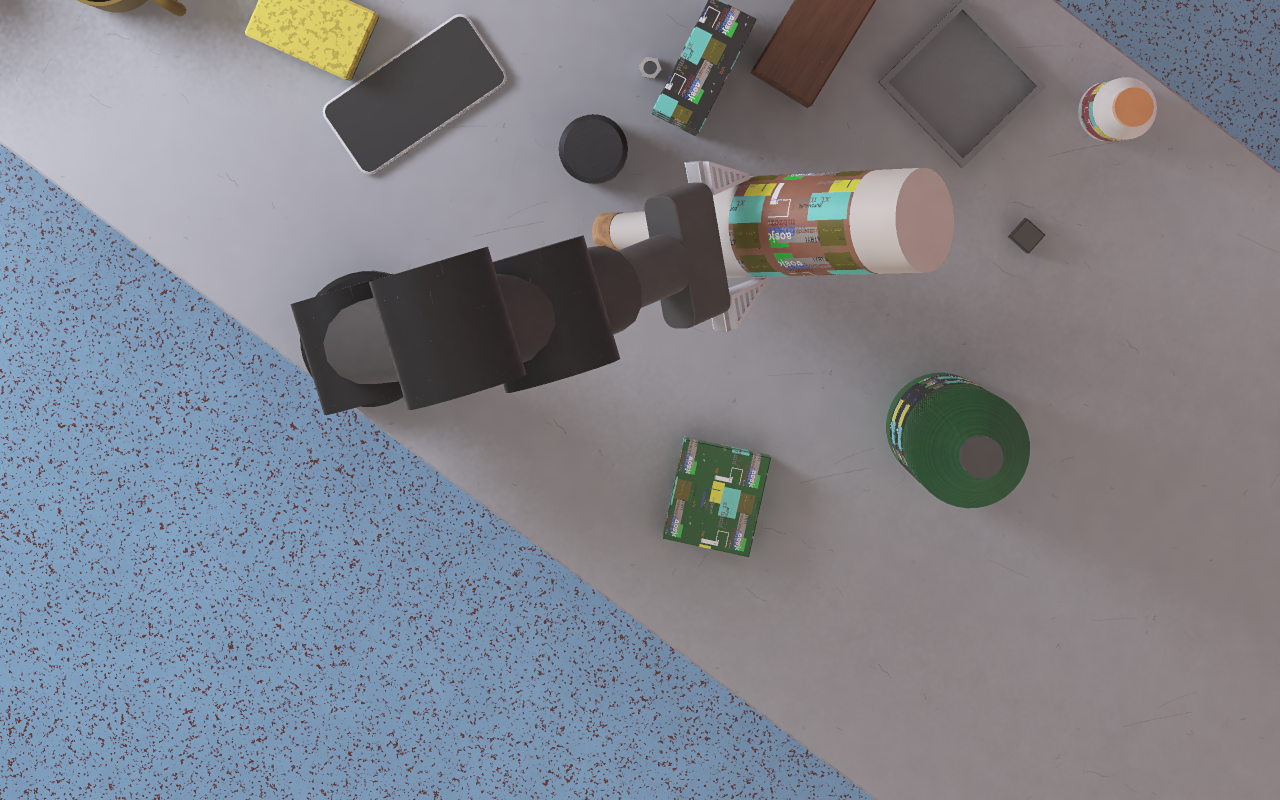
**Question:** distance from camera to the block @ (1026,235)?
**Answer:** 2.58 metres

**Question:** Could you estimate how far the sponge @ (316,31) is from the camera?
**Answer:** 2.55 metres

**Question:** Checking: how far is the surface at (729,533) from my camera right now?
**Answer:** 2.58 metres

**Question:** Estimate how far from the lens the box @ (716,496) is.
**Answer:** 2.58 metres

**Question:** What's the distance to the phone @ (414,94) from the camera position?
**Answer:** 2.58 metres

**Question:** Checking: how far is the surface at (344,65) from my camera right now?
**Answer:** 2.55 metres

